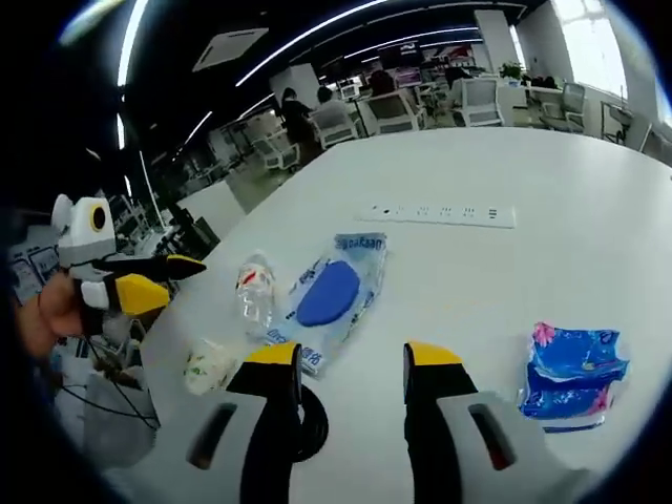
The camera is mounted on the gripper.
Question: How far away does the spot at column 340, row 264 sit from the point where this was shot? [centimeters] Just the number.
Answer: 33.1

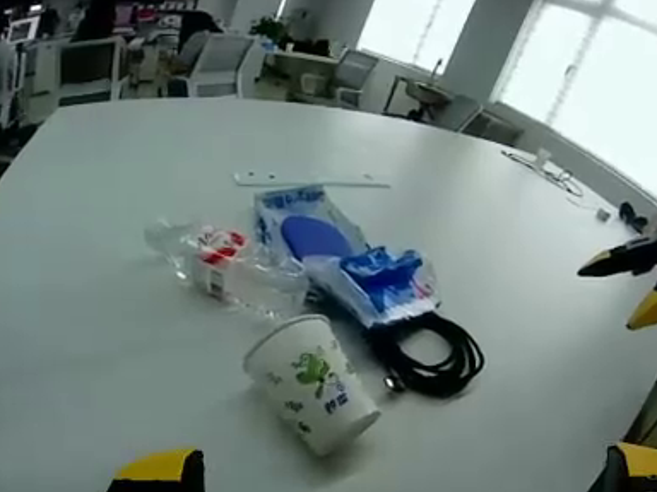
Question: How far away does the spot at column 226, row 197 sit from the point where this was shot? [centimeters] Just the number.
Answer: 50.2

